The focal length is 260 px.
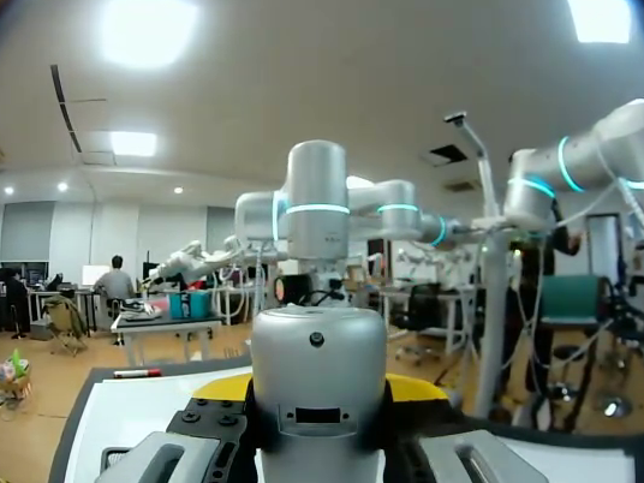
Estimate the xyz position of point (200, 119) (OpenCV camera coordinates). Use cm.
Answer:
(-129.3, -134.0, 228.7)

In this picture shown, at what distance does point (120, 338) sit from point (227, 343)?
1915mm

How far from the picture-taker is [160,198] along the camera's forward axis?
4.157 m

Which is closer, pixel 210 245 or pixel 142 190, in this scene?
pixel 142 190

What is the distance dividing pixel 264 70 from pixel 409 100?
1.331 m

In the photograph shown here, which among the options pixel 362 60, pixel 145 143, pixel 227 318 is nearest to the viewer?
pixel 362 60

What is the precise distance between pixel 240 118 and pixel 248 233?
2.420 meters

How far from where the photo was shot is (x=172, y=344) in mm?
2765

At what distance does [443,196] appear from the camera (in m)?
4.664

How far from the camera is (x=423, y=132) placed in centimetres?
261.3

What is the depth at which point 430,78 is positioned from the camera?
5.616 feet

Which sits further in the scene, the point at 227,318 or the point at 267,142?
the point at 227,318

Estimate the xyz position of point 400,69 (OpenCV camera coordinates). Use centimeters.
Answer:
(62.9, -143.7, 167.0)

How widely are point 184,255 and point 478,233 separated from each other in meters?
1.618

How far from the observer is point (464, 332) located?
265.9 cm

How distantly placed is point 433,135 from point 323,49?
1719 mm

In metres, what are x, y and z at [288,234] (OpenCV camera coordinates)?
(-0.051, -0.010, 0.390)

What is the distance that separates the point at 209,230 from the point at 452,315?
14.846 feet

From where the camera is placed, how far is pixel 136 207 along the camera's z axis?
3873mm

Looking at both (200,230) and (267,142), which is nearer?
(267,142)

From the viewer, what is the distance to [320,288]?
0.359 metres

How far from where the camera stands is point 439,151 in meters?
3.022

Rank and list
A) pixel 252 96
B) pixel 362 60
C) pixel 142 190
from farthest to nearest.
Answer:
pixel 142 190 → pixel 252 96 → pixel 362 60
